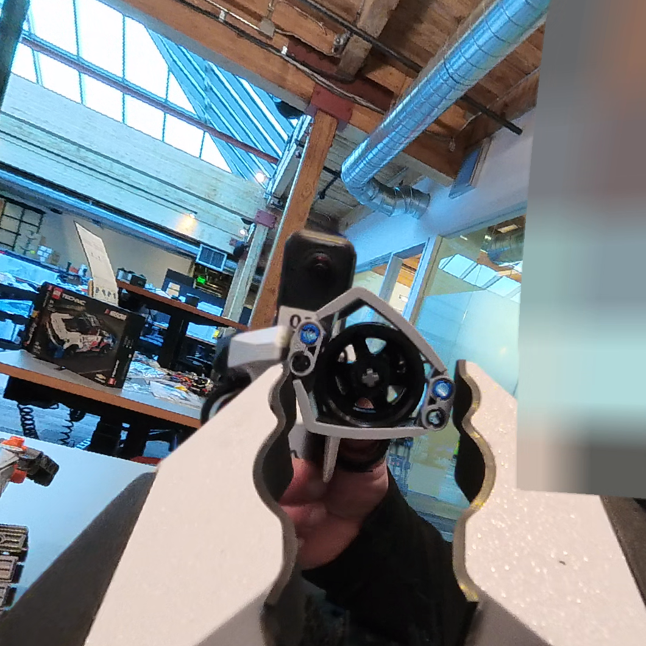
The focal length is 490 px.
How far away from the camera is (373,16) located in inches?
142.64

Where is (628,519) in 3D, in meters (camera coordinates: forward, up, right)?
(0.071, -0.033, 0.051)

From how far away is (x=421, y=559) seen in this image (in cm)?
33.4

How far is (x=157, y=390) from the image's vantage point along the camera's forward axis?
1.907 meters

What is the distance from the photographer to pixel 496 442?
93 mm

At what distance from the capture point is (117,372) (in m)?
1.727

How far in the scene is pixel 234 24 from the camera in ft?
13.926

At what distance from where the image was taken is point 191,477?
0.090m

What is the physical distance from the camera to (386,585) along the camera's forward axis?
12.58 inches

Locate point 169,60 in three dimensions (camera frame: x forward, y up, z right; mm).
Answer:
(5697, 2458, -1450)

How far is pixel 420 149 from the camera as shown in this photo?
4.537 meters

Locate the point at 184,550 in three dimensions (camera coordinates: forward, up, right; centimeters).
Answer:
(7.3, -3.6, -2.1)
